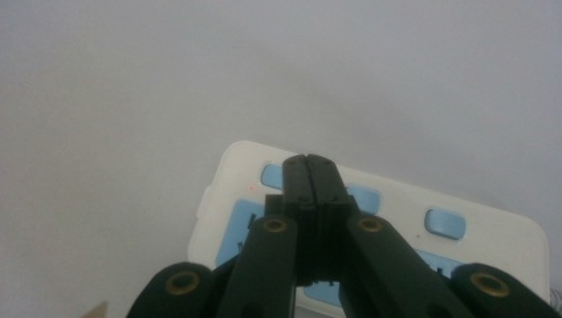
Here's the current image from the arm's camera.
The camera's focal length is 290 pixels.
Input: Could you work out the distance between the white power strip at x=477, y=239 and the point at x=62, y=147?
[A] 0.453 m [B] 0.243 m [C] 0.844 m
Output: B
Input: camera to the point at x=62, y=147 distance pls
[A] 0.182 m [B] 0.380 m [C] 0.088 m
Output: A
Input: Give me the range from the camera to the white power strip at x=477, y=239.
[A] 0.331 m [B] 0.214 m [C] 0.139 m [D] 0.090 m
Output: C
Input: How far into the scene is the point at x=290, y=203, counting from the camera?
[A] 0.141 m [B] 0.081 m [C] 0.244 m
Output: B
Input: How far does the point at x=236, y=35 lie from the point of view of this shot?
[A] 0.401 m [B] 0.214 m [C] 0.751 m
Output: B
